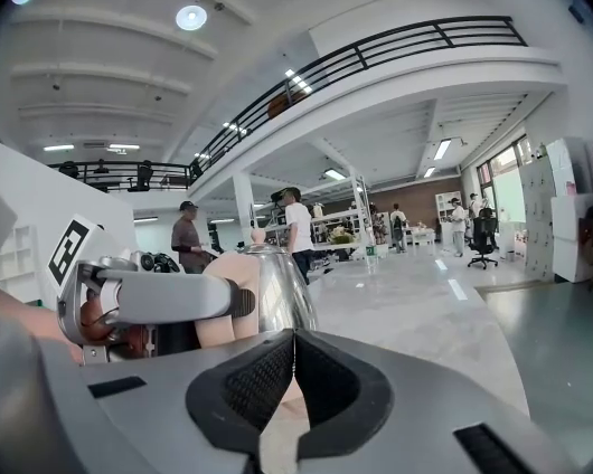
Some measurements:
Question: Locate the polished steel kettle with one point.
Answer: (276, 276)

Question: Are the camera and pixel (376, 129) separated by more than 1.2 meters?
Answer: yes

